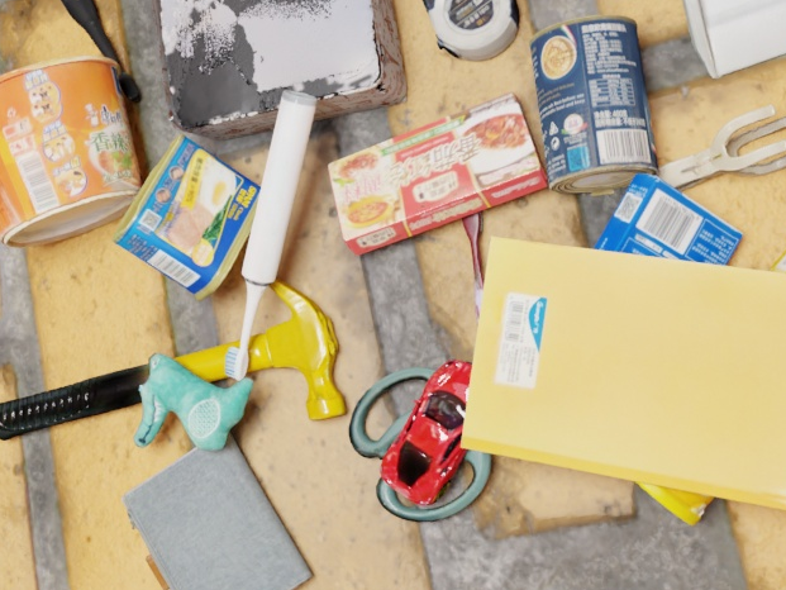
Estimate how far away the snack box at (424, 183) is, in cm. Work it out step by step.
Edges: (337, 212), (534, 140)
Actual size across the line of sight ≈ 15.6 cm
Size in the image = √((534 − 337)² + (212 − 140)²) = 210 px
Focal length ≈ 1160 px
Depth = focal length × actual size / size in the image = 1160 × 15.6 / 210 = 86.2 cm
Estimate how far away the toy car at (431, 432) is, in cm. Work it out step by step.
Edges: (470, 362), (397, 492)
Actual size across the line of sight ≈ 10.4 cm
Size in the image = √((470 − 397)² + (492 − 362)²) = 149 px
Depth = focal length × actual size / size in the image = 1160 × 10.4 / 149 = 81.0 cm
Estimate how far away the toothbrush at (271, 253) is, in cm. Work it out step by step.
Edges: (300, 91), (235, 379)
Actual size across the line of sight ≈ 21.8 cm
Size in the image = √((300 − 235)² + (379 − 91)²) = 295 px
Depth = focal length × actual size / size in the image = 1160 × 21.8 / 295 = 85.7 cm
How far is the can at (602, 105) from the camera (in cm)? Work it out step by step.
Edges: (579, 19), (605, 193)
Actual size across the line of sight ≈ 12.4 cm
Size in the image = √((605 − 579)² + (193 − 19)²) = 176 px
Depth = focal length × actual size / size in the image = 1160 × 12.4 / 176 = 81.7 cm
